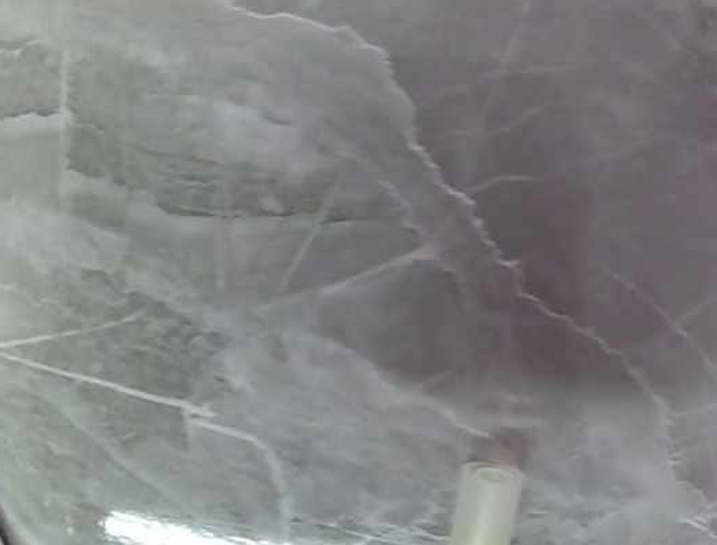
### Estimate the camera's range to point (197, 446). Give it in centimeters. Spell it out.
Fifteen centimetres.

### Report the depth value at point (607, 266). Give it in centimeters. Spell it out.
Thirteen centimetres.

### How much distance separates the camera from point (263, 99) (centimeters)? Spell it out.
Fourteen centimetres.

### How far is point (219, 306) from where the picture was taken (centimeters)? Spell it out.
Fifteen centimetres.

### Tell me how far into the scene point (454, 262) sits, measured from the camera. Give it in centimeters. Spell it out.
Fourteen centimetres.

### Taking depth into account, what's the distance between point (219, 306) and point (607, 266) (centimeters)? Spell it out.
Ten centimetres.

### Give me the range from the camera to point (271, 201). Give it in centimeters. Spell it out.
Fourteen centimetres.

